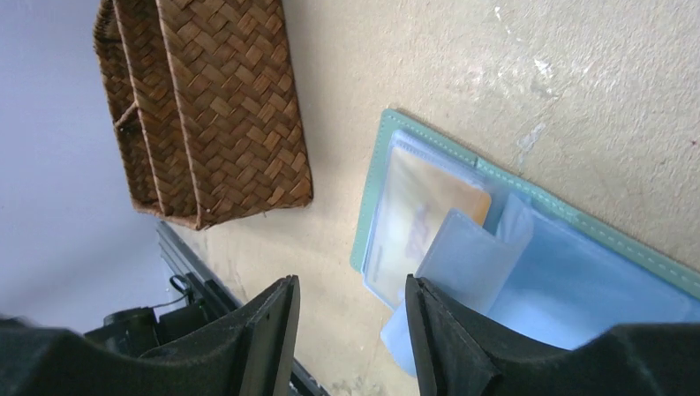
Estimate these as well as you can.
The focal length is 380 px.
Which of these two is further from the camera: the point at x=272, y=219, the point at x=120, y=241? the point at x=120, y=241
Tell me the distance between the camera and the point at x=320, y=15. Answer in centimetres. approximately 22.5 cm
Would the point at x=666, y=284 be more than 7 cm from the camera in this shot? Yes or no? yes
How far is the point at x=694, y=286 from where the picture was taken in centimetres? approximately 11.1 cm
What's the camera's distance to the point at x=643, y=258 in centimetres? approximately 12.0 cm
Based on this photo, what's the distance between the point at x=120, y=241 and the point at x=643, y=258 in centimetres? approximately 80.5 cm
